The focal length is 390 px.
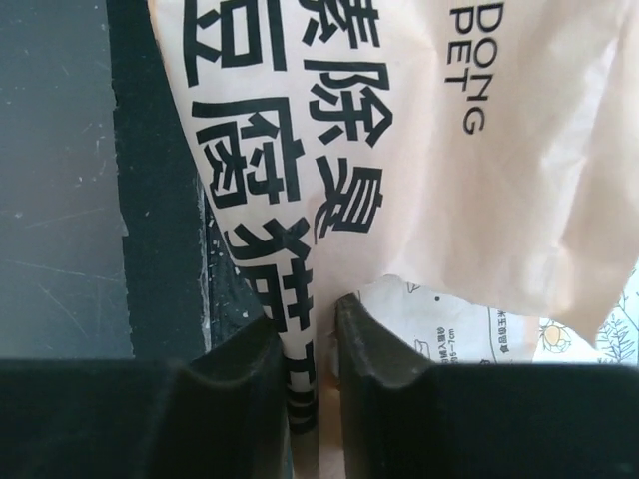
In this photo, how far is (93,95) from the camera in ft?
0.804

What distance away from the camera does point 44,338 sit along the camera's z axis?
0.885 feet

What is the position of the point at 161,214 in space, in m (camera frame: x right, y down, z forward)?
(-0.102, -0.019, 0.251)

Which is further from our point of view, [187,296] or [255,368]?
[187,296]

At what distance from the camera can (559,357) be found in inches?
9.66

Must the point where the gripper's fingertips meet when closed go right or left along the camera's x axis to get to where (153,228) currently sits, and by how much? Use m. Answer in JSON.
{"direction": "left", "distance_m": 0.106}

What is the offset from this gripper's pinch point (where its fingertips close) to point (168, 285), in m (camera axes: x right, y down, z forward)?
(-0.098, 0.008, 0.108)

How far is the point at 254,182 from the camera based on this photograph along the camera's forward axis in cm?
9.7

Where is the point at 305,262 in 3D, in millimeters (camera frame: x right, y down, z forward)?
(-4, 5, 100)

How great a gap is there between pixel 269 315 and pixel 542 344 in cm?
21.4

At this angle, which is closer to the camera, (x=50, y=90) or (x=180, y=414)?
(x=180, y=414)

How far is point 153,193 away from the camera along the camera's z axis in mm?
250

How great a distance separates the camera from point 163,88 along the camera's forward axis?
0.791ft

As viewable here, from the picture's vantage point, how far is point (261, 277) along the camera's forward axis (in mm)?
99

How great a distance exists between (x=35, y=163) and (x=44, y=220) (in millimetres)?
37

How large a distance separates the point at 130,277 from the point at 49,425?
25.0cm

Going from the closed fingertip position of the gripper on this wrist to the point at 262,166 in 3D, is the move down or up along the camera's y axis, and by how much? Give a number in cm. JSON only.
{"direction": "up", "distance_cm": 3.8}

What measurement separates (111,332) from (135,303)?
28 millimetres

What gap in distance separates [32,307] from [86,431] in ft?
0.979

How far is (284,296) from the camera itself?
0.327ft

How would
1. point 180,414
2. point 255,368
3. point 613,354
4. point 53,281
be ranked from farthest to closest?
point 53,281 → point 613,354 → point 255,368 → point 180,414

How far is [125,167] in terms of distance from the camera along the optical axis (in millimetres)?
249

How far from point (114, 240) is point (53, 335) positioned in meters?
0.083

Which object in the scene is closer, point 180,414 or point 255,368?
point 180,414

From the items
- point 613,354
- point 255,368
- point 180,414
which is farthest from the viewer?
point 613,354

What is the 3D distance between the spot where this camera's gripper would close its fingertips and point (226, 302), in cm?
12.6

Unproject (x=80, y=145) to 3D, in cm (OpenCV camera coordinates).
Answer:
(-15.4, -6.4, 25.0)
